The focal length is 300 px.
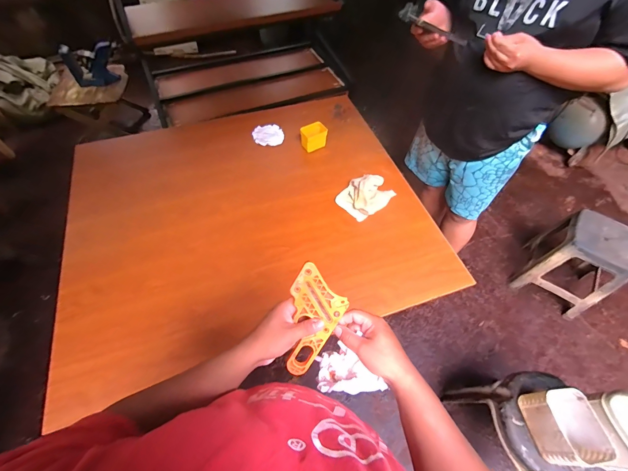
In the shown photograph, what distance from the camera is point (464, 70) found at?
91.7cm

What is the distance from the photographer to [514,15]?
0.80 metres

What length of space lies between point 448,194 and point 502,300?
0.74 meters

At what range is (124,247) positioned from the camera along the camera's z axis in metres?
1.07

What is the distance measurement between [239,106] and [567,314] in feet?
7.11

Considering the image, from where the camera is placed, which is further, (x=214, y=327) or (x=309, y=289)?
(x=214, y=327)

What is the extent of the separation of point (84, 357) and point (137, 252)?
0.35 m

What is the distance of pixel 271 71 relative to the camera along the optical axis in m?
2.13

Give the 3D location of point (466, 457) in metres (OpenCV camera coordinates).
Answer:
(0.179, 0.262, 0.357)

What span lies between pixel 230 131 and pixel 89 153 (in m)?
0.62

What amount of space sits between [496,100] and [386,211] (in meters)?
0.51

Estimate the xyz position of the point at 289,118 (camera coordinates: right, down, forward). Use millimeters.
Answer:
(-124, -594, 1535)

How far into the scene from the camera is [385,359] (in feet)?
1.44

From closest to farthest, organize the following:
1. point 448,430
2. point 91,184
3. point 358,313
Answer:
point 448,430 → point 358,313 → point 91,184

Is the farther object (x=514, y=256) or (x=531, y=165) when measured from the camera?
(x=531, y=165)

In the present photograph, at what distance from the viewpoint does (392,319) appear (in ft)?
4.97

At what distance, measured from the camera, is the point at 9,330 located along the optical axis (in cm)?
137.8

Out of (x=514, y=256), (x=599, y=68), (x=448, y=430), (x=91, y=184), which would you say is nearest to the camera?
(x=448, y=430)

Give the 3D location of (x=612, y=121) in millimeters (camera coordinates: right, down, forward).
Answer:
(1804, -690, 1826)

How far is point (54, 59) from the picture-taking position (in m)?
2.05

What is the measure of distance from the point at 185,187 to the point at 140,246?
31.8cm

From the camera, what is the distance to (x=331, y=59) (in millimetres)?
2151
